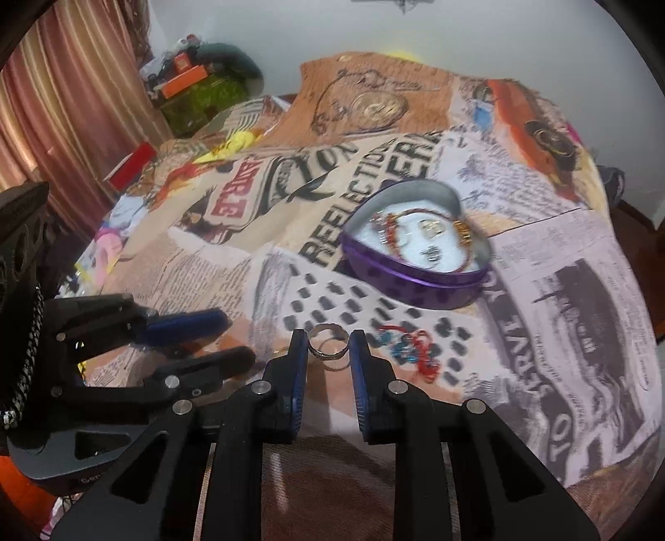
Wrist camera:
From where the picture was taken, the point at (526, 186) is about 197 mm away.
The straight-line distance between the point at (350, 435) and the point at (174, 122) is 1873 mm.
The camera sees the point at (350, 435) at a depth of 105 mm.
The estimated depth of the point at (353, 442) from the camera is 102 mm.
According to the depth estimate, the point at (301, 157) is 295 mm from the camera.
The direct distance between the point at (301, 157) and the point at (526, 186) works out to 267 mm.
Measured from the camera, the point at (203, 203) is 274 mm away.
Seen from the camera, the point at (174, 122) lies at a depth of 1266 mm.
